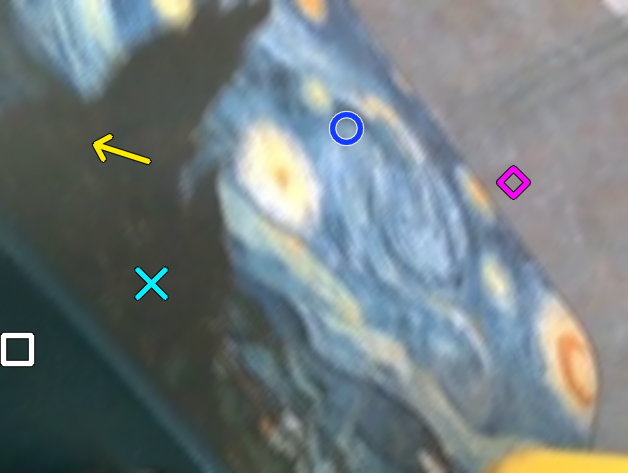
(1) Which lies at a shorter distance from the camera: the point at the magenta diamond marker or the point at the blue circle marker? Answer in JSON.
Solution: {"answer": "point at the blue circle marker"}
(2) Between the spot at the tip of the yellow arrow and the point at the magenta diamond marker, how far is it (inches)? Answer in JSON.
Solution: {"answer_in": 13.1}
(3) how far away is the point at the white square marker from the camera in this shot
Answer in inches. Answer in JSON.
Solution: {"answer_in": 5.7}
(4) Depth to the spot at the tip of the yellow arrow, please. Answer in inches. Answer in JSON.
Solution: {"answer_in": 5.8}
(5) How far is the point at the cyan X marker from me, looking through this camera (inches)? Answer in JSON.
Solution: {"answer_in": 5.8}
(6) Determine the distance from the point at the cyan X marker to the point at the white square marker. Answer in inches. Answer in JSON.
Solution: {"answer_in": 0.9}
